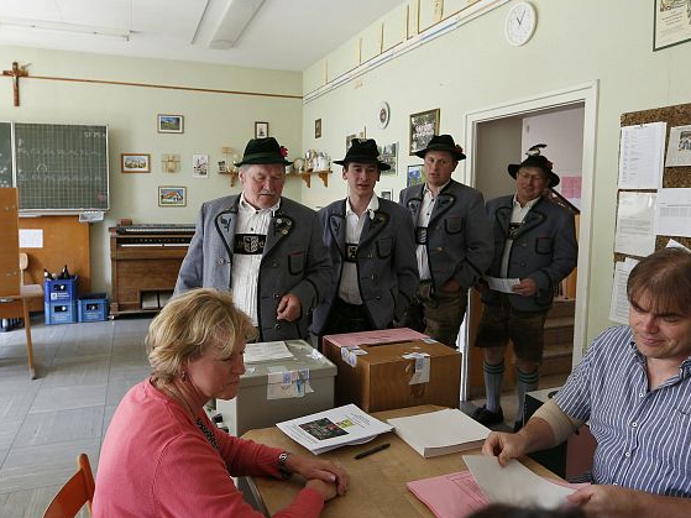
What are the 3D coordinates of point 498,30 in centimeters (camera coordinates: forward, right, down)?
(338, 96, -145)

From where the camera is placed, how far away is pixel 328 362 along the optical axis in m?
1.74

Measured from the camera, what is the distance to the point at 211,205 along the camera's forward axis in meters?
2.51

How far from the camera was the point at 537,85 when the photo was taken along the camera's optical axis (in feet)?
10.3

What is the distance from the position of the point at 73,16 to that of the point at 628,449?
18.1ft

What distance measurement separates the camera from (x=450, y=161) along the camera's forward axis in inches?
128

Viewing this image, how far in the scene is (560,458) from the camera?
226 cm

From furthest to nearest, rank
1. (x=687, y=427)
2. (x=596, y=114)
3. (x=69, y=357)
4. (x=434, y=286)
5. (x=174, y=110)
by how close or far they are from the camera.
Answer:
(x=174, y=110)
(x=69, y=357)
(x=434, y=286)
(x=596, y=114)
(x=687, y=427)

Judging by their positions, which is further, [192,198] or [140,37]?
[192,198]

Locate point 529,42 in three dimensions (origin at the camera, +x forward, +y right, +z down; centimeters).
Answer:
(316, 108, -127)

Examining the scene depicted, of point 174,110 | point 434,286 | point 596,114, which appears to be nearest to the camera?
point 596,114

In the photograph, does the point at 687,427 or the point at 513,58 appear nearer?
the point at 687,427

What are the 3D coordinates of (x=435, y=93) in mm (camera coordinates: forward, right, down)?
(4110, 691, -1279)

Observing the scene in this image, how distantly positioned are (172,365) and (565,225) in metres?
2.63

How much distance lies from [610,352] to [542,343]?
6.09 feet

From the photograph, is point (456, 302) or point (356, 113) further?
point (356, 113)

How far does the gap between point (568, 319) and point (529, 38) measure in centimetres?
247

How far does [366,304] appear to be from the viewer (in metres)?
2.80

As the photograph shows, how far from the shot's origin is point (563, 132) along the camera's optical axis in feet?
18.0

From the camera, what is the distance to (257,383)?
1.60 metres

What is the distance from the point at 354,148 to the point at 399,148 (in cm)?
183

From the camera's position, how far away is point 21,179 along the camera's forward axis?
229 inches

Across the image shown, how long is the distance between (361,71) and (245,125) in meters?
2.14
